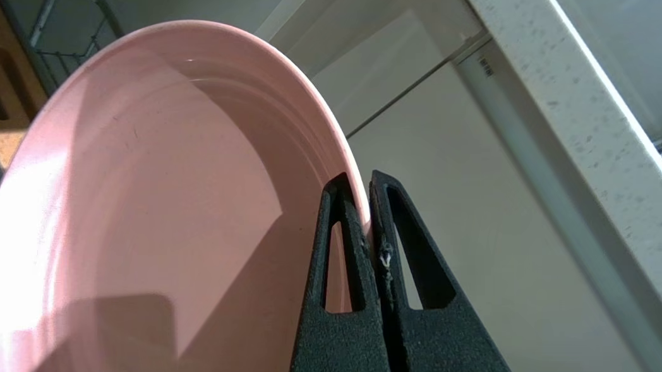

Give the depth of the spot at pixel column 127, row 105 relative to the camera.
7.7 in
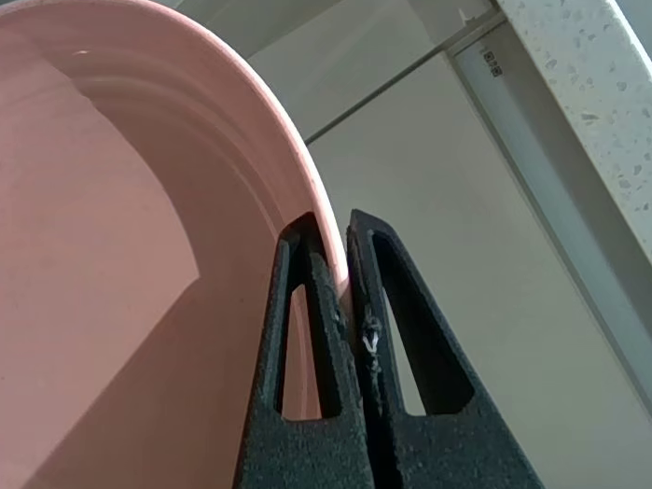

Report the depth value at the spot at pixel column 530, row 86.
10.9 in
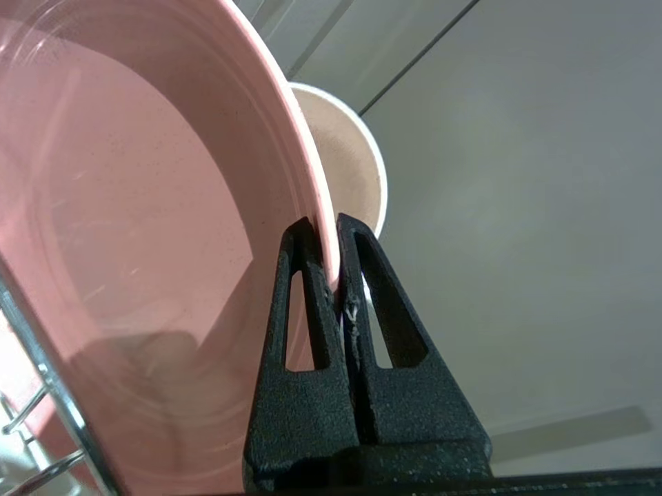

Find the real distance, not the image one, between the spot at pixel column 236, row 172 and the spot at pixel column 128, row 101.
2.0 in
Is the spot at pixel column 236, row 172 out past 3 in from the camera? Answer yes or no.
yes
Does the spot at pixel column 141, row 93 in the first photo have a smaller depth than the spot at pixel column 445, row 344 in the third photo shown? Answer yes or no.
yes
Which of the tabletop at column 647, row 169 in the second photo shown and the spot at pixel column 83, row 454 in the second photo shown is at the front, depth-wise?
the spot at pixel column 83, row 454 in the second photo shown
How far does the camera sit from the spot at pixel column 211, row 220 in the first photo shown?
7.4 in
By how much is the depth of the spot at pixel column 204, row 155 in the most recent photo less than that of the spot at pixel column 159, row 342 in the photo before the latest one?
1.2 in
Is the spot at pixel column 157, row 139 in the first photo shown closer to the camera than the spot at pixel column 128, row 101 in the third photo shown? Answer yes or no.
no
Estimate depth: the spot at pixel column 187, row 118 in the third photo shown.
6.1 in
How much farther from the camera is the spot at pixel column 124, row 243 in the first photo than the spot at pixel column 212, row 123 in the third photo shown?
2.2 in
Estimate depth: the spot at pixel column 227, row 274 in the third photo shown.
6.4 in
